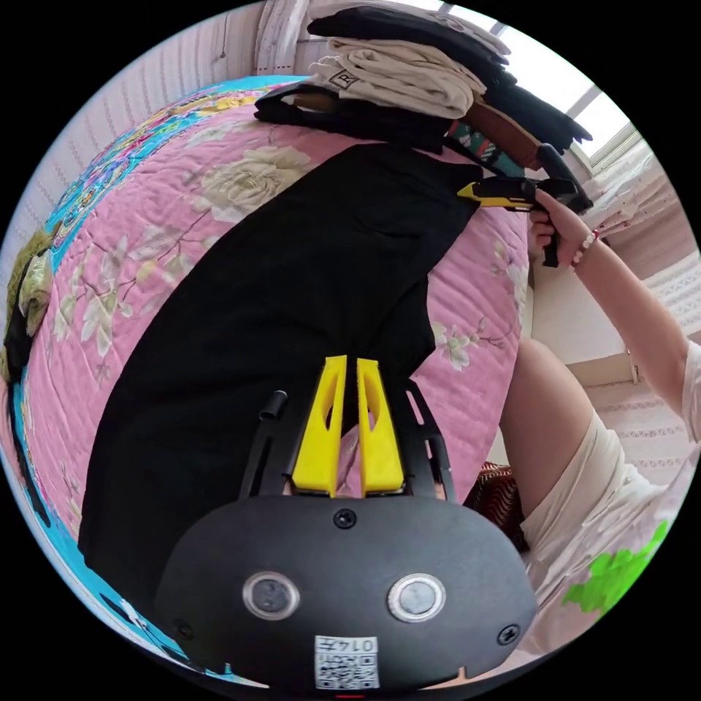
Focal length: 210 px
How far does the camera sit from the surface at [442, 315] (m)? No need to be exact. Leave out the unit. 0.23
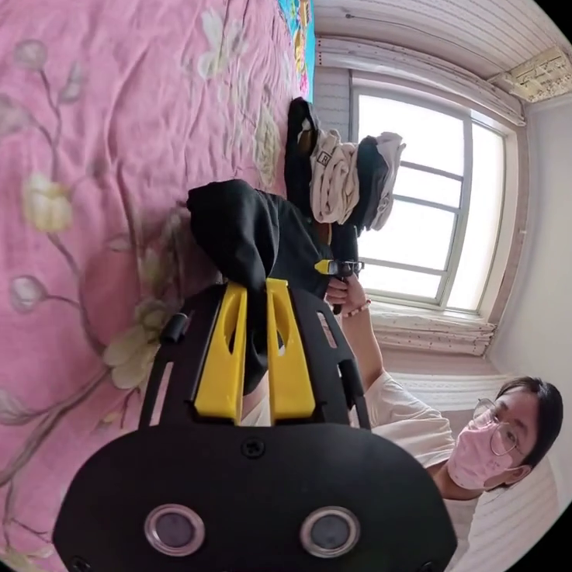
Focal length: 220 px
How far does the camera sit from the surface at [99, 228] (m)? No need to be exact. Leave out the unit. 0.10
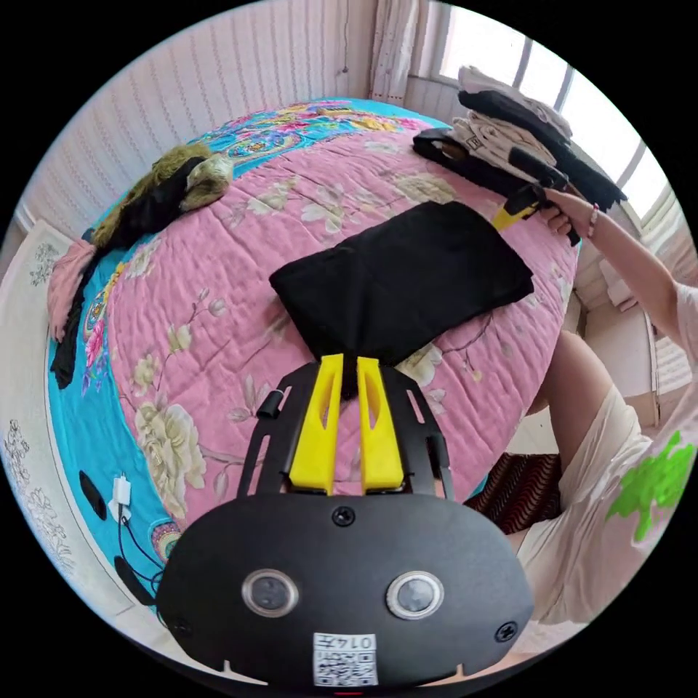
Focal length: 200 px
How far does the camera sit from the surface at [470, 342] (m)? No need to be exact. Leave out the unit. 0.30
